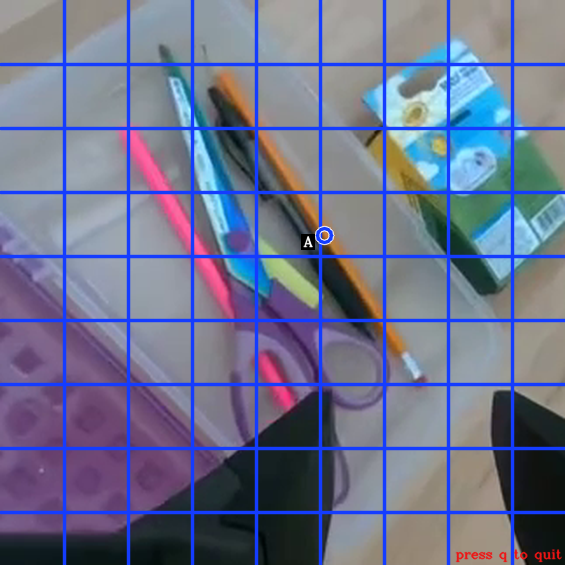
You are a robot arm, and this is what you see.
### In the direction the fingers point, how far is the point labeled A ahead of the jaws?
16.9 cm

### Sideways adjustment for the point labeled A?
left: 3.0 cm

